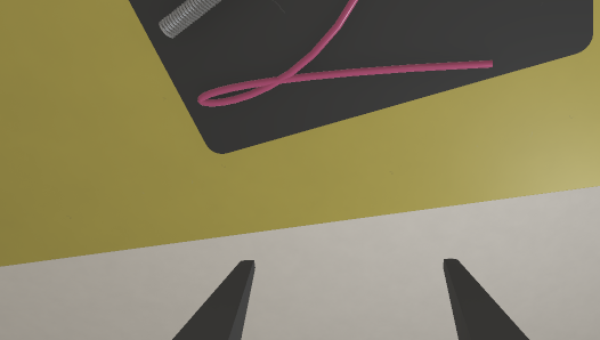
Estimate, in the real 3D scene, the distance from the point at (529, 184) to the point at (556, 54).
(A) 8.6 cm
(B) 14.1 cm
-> B
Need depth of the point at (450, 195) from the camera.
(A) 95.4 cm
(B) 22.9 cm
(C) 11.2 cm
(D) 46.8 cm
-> D
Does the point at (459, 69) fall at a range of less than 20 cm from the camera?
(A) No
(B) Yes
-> A
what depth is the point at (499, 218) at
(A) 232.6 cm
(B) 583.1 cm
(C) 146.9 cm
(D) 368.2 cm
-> C
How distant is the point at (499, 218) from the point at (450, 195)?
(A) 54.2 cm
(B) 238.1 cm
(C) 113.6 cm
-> C
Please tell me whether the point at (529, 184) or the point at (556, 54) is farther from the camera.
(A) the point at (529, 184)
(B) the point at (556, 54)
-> A
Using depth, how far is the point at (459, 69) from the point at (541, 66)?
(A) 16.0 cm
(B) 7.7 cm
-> B
